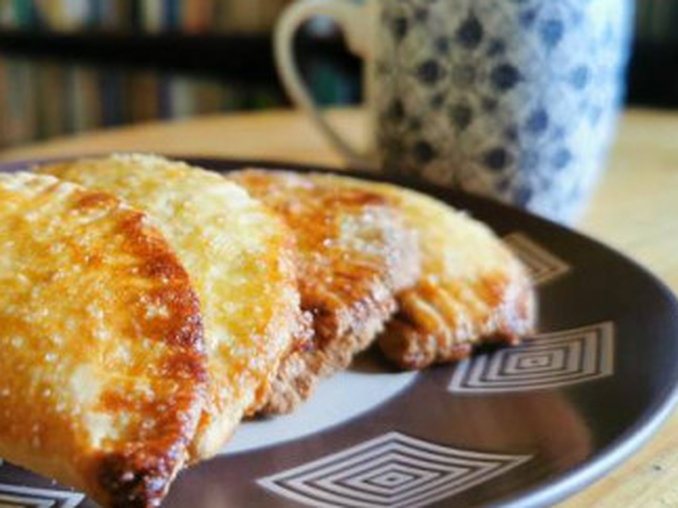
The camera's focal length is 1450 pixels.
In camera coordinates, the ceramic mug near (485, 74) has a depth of 45.5 cm.
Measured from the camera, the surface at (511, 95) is 45.4 cm away.
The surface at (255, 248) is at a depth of 34.4 cm.
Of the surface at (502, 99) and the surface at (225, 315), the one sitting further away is the surface at (502, 99).
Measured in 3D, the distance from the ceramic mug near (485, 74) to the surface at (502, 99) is 1.0 cm.
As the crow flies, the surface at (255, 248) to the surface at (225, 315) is 2.3 cm.
